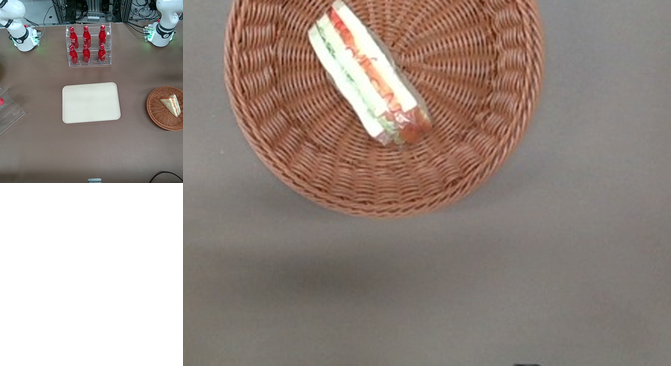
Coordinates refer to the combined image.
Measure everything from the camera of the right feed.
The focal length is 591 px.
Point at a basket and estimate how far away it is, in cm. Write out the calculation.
Pixel: (291, 116)
Endpoints: (224, 55), (544, 55)
Apparent size = 544 - 224 = 320 px
Actual size: about 29.2 cm
Depth = focal length * actual size / apparent size = 591 * 29.2 / 320 = 53.9 cm
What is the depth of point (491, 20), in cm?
56.7
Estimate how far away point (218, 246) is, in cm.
64.6
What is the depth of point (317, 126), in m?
0.600
